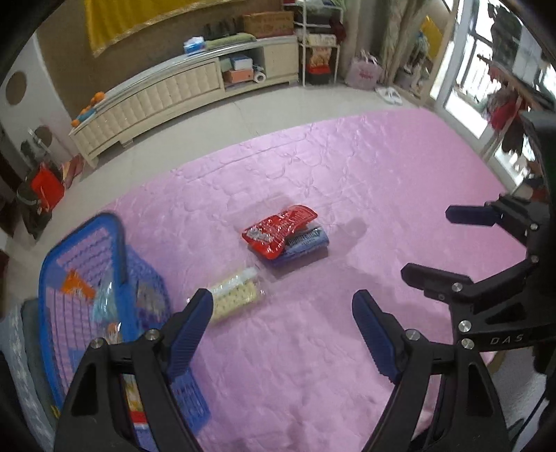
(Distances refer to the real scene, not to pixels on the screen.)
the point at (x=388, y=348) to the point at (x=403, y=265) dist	226 mm
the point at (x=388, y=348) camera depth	66 mm
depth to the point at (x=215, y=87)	1123 mm
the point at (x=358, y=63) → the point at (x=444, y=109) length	807 mm
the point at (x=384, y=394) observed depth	177 mm
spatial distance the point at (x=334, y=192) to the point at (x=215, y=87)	1315 mm
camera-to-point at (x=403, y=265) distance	254 mm
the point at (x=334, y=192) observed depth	314 mm
